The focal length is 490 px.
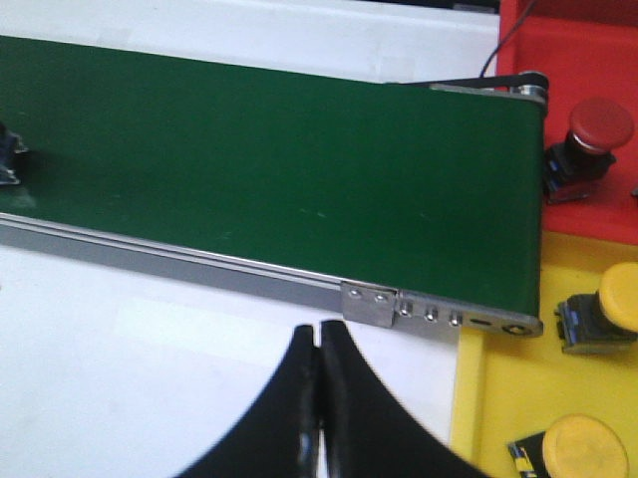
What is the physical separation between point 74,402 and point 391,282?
231mm

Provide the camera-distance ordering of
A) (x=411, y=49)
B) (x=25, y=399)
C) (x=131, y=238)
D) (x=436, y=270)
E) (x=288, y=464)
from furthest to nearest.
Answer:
(x=411, y=49) > (x=25, y=399) > (x=131, y=238) > (x=436, y=270) > (x=288, y=464)

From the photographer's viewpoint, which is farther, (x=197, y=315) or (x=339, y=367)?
(x=197, y=315)

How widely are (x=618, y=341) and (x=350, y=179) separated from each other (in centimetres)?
18.4

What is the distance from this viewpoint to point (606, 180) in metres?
0.380

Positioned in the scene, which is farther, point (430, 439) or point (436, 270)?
point (436, 270)

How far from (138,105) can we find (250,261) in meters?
0.154

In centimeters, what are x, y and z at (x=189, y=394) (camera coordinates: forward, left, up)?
(33.3, 8.5, -11.3)

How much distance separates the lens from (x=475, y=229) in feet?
0.969

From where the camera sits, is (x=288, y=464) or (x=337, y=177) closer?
(x=288, y=464)

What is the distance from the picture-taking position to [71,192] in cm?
32.6

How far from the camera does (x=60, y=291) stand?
0.376 m

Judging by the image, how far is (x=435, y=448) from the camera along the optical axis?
6.6 centimetres

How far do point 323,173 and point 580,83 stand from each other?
0.860ft

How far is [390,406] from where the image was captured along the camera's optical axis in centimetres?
7.7

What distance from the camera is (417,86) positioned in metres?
0.349

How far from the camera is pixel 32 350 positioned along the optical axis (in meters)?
0.356

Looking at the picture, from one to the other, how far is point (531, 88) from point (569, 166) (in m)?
0.061

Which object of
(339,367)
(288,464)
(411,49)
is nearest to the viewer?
(288,464)

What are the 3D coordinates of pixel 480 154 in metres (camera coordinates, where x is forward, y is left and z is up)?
(0.319, -0.107, 0.047)

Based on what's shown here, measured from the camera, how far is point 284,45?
476 mm

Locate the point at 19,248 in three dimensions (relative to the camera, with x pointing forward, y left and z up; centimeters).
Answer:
(39.9, 23.9, -1.7)

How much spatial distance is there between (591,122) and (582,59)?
0.161 meters
